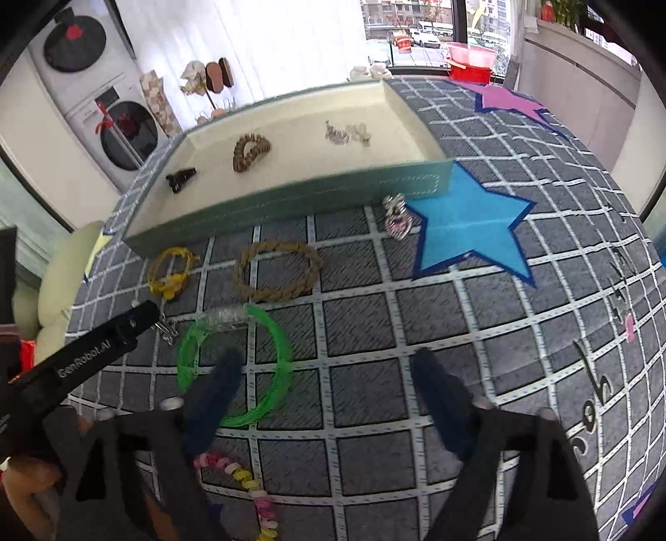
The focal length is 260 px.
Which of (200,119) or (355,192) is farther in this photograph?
(200,119)

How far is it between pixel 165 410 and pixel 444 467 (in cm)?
12.5

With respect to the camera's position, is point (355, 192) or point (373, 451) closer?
point (373, 451)

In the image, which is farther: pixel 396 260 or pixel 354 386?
pixel 396 260

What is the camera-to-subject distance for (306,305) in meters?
0.15

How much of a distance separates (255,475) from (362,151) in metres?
0.26

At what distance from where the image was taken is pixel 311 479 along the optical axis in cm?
10.4

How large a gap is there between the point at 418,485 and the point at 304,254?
156 mm

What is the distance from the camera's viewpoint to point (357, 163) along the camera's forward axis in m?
0.21

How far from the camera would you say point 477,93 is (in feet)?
0.88

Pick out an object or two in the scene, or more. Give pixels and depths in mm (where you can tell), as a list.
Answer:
- shallow cream-lined tray (291, 199): 172 mm
- green bangle (283, 368)
- heart pendant (399, 219): 163 mm
- bead bracelet (246, 487)
- braided bracelet (277, 270)

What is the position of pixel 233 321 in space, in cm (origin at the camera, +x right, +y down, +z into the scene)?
(-5.9, 2.4, 15.6)

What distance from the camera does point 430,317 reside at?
134 mm

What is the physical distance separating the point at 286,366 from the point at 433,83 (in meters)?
0.46

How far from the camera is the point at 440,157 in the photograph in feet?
0.53

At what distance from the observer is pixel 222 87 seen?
1190 mm

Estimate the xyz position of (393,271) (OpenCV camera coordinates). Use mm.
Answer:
(41, -8, 153)

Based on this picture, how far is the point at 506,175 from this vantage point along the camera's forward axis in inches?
6.87
